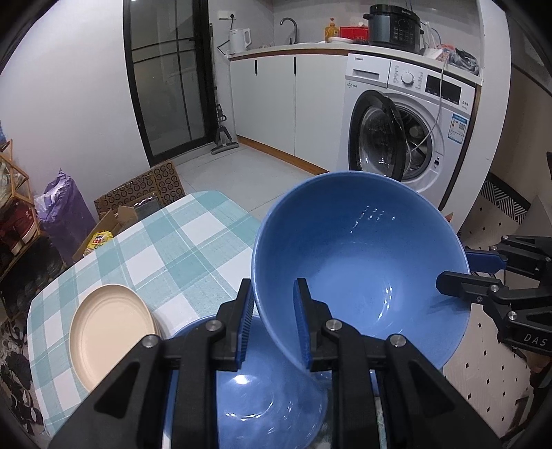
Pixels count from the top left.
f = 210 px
Input: Is a cream plate visible? Answer yes or no.
Output: Yes.
Input: how far away is the point at (217, 118) from the camera in this shot
Give it in millimeters. Leave out the unit.
Output: 1629
Input: Given 200 mm, is the tabletop located at (155, 256) nearer the camera than that? Answer yes or no.
Output: No.
Input: Can you see whether the washing machine or the point at (154, 87) is farther from the camera?
Output: point at (154, 87)
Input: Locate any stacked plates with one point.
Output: Stacked plates not visible.
Input: How far would I have to move to get from the point at (294, 189) to the big blue bowl located at (359, 273) in a straight line in millimeters? Leave out the unit.
Output: 106
Input: From where this photo was taken, how far away is the point at (188, 104) in millimeters? Leave out the unit.
Output: 1454
